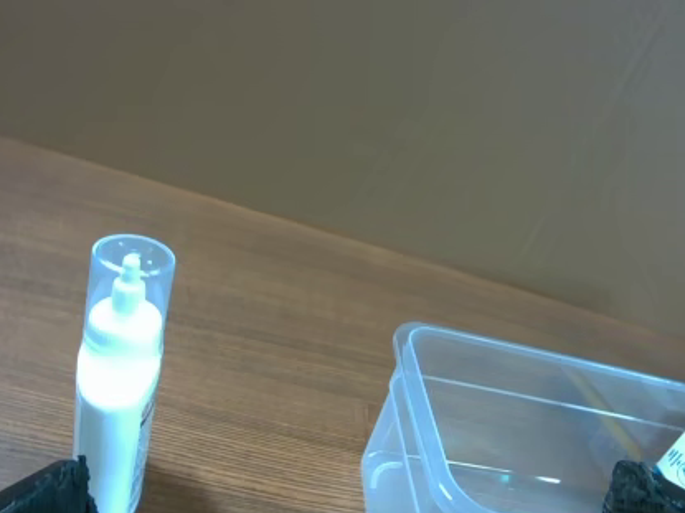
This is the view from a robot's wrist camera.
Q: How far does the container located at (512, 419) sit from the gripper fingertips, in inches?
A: The straight-line distance between the gripper tips and the container located at (512, 419) is 10.8 inches.
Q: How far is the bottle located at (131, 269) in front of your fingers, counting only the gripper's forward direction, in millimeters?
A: Along the gripper's pointing direction, the bottle located at (131, 269) lies ahead of the fingertips by 111 millimeters.
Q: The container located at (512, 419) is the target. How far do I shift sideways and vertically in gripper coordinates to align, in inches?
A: To center the container located at (512, 419) on the tool axis, the gripper moves 4.1 inches to the right and 5.9 inches down.
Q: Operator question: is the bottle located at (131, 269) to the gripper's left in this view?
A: Yes.
